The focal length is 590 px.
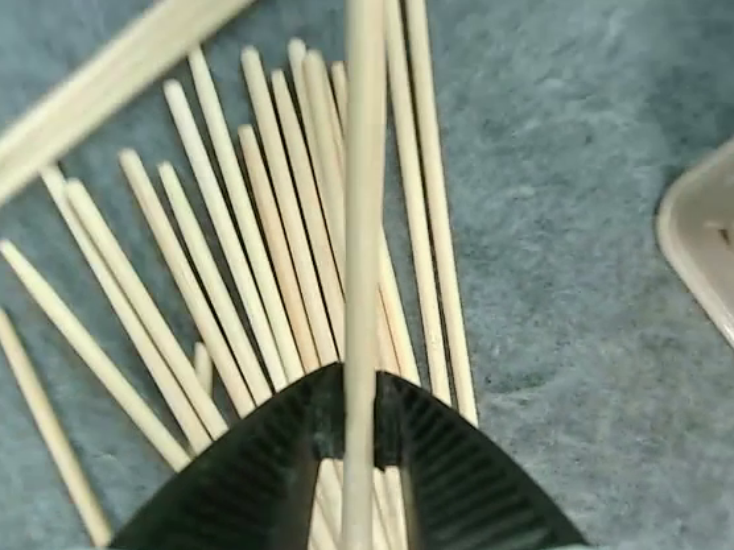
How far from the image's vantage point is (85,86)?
19.0 cm

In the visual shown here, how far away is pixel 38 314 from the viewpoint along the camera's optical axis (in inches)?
7.77

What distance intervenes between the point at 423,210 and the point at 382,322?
0.038 m

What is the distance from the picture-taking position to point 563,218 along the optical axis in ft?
0.620

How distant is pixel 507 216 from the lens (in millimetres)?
190

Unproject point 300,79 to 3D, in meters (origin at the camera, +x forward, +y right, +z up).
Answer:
(0.187, -0.021, 0.061)

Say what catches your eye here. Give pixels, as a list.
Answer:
- single chopstick [362, 152]

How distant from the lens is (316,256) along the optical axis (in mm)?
190

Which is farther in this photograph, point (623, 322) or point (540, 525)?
point (623, 322)

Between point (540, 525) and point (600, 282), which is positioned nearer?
point (540, 525)

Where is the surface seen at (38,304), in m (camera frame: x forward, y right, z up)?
(0.197, -0.104, -0.009)

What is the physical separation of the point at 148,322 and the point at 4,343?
0.153ft

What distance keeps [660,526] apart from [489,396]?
72 mm

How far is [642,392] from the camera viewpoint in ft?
0.627

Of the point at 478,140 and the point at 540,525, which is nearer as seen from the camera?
the point at 540,525

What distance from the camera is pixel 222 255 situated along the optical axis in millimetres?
194

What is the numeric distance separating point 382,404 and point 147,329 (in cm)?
10.3

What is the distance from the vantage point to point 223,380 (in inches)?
7.60
